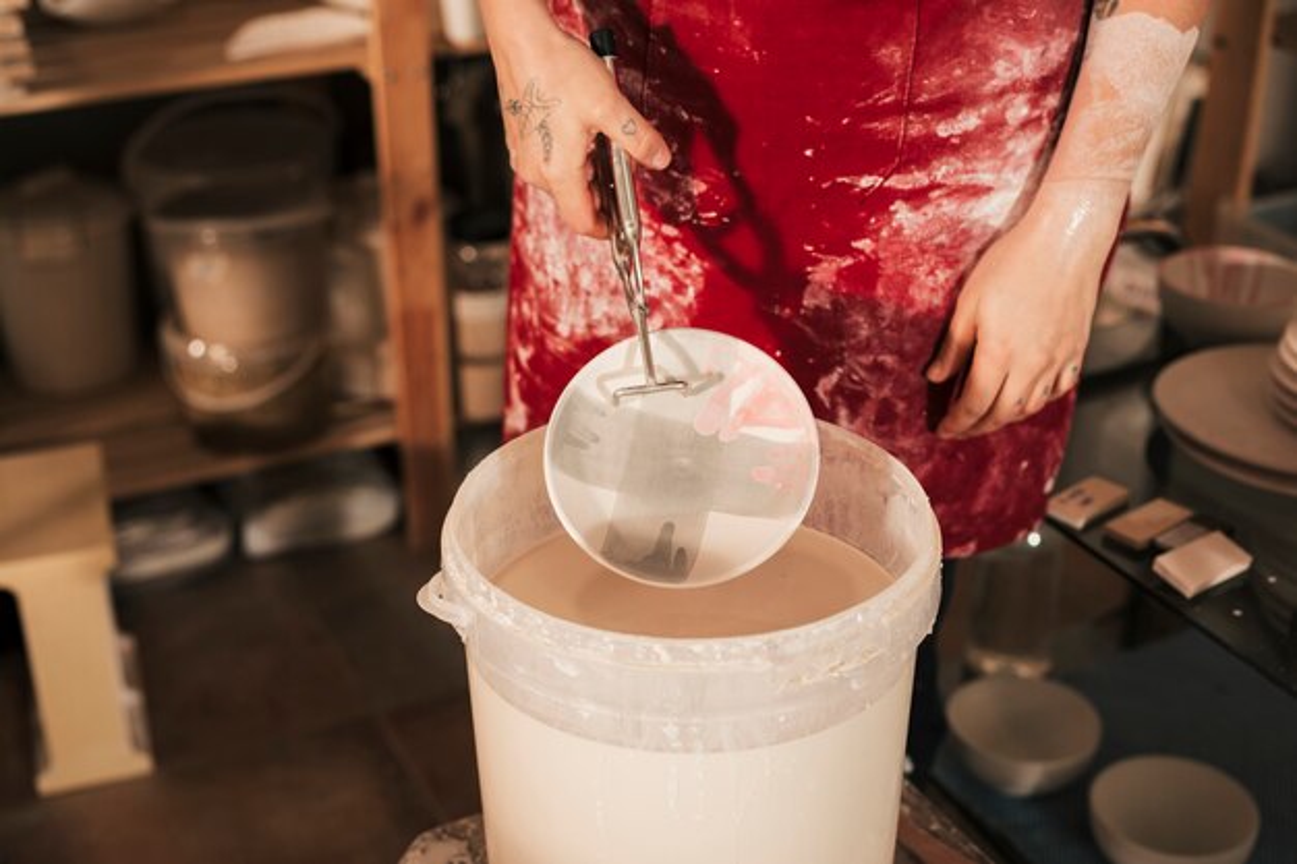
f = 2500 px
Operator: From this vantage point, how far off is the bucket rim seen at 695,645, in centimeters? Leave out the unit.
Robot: 148.8
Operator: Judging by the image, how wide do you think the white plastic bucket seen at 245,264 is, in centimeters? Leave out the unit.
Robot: 22.9
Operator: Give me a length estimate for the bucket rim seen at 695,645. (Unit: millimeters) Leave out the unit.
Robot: 293
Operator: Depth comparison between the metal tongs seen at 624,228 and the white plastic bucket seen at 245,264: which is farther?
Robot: white plastic bucket
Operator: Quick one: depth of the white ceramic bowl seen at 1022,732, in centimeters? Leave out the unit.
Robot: 256.4
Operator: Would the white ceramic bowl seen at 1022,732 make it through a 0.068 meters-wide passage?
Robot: no
